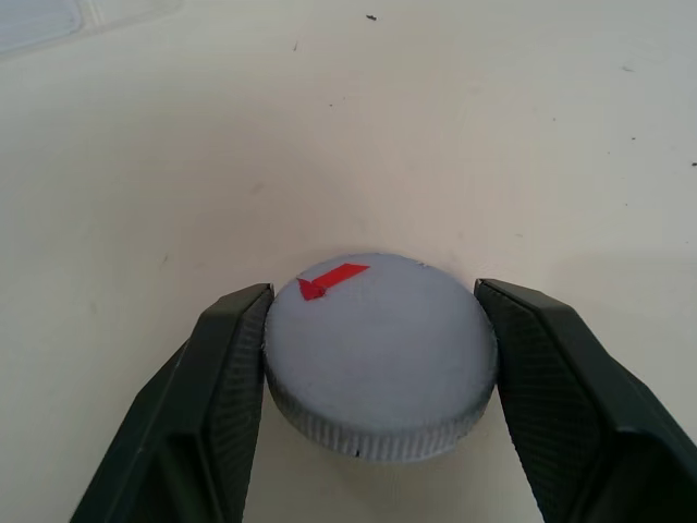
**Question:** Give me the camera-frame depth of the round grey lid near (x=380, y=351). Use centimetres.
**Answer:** 8.2 cm

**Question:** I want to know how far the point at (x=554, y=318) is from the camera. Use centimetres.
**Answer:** 7.2 cm

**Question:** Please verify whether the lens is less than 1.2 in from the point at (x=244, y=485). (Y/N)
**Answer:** N

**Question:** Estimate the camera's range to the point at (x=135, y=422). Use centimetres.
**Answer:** 6.1 cm

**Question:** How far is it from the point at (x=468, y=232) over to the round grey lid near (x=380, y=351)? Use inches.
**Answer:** 2.2 in

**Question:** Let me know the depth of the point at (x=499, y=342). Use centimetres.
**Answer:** 8.7 cm

